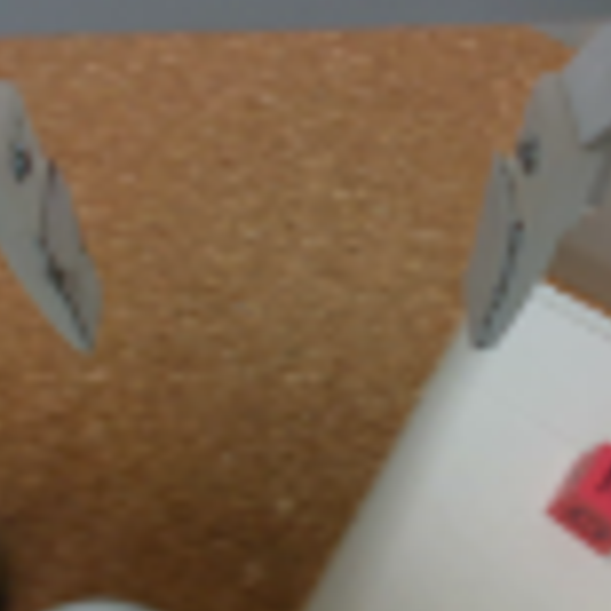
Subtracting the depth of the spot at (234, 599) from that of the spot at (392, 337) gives 5.9 cm.
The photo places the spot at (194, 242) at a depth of 34.4 cm.
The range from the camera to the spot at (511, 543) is 41.4 cm.
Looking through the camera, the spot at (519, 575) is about 40.7 cm away.
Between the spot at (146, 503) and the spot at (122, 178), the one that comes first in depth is the spot at (146, 503).
